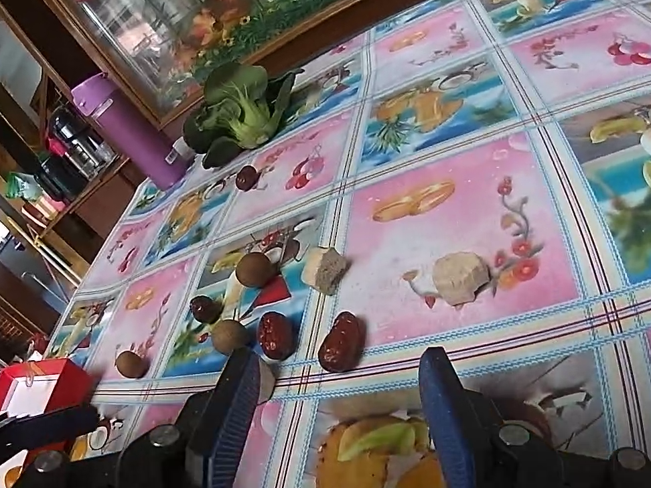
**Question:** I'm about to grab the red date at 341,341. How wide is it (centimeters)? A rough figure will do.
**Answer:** 2 cm

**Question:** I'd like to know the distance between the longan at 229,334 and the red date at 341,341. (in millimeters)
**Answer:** 77 mm

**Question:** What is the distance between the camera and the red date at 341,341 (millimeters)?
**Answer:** 186 mm

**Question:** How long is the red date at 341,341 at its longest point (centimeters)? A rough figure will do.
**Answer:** 3 cm

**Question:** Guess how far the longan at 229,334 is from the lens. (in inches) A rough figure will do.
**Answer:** 9 in

